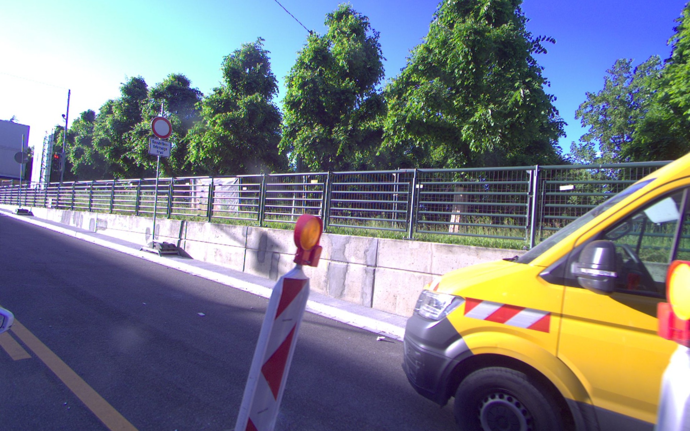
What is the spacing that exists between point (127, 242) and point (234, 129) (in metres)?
8.74

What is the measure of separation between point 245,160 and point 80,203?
7.95 m

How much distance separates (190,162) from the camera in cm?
2107

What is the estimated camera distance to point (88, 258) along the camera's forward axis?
8.61 m

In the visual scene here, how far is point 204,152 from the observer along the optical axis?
18.6 metres

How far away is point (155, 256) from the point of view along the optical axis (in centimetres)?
941

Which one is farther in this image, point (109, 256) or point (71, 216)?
point (71, 216)

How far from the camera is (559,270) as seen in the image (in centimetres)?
234

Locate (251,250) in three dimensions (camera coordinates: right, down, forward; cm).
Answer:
(-221, 56, 820)

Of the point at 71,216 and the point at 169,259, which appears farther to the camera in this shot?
the point at 71,216

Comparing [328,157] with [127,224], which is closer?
[127,224]

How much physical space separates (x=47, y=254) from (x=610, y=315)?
10727 mm

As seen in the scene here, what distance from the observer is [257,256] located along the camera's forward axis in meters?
8.05

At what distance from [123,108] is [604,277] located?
33.3 m

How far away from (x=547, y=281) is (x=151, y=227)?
36.4 ft

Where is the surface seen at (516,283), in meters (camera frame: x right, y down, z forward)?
(1.19, 0.39, 2.49)

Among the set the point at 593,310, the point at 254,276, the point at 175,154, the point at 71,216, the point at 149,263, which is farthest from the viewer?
the point at 175,154

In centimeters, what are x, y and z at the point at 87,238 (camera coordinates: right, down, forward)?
(-873, 43, 1196)

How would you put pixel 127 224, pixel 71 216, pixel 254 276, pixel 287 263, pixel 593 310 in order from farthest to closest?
pixel 71 216
pixel 127 224
pixel 254 276
pixel 287 263
pixel 593 310

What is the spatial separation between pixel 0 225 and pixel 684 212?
19191 mm

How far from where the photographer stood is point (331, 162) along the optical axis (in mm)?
16946

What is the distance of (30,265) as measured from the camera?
6.99 m

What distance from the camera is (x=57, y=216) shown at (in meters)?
15.8
